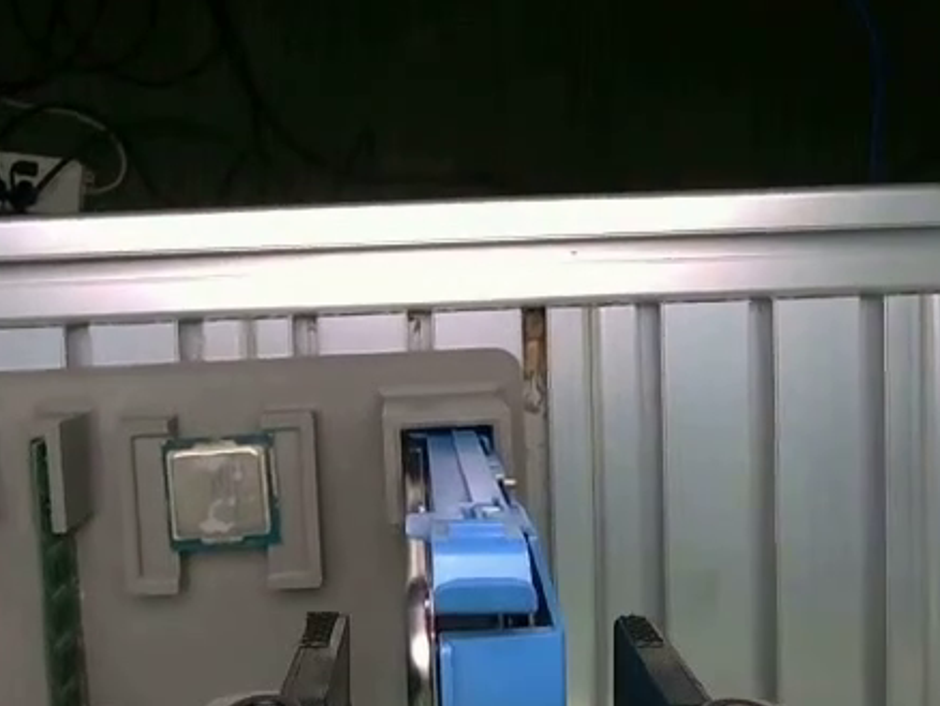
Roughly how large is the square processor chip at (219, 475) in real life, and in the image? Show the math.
Physical size: about 3.7 cm
Edges: (217, 437), (224, 547)
Apparent size = sqrt((224 - 217)^2 + (547 - 437)^2) = 110 px
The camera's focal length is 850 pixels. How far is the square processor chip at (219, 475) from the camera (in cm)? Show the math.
Depth = focal length * physical size / apparent size = 850 * 3.7 / 110 = 28.6 cm
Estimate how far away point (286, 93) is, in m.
1.10
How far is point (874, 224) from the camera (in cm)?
29.4
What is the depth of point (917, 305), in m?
0.30
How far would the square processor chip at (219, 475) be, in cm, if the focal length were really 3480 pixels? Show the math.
Depth = focal length * physical size / apparent size = 3480 * 3.7 / 110 = 117.1 cm
